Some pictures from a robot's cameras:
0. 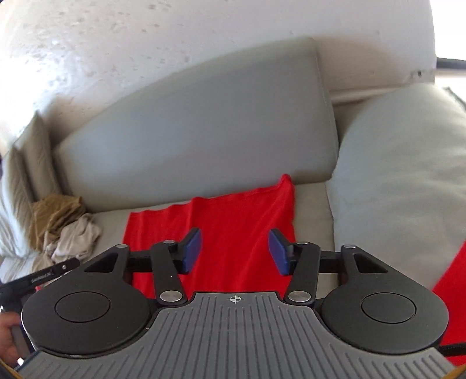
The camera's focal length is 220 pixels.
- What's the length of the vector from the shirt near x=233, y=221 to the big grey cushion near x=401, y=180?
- 0.282 meters.
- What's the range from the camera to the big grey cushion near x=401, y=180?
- 0.227 meters.
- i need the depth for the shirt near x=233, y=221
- 0.380 meters.
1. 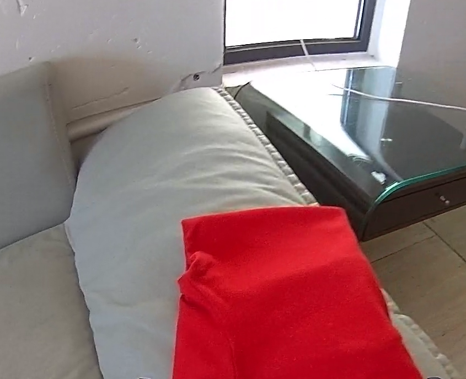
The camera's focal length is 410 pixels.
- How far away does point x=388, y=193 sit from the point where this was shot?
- 0.607 meters.
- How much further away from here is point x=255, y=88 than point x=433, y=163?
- 0.241 meters.
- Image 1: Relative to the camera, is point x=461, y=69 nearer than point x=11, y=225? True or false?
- False.
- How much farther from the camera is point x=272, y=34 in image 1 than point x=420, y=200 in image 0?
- 0.780 meters.
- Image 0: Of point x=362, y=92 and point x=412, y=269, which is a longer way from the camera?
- Point x=362, y=92.
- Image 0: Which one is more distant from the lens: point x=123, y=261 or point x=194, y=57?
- Point x=194, y=57.
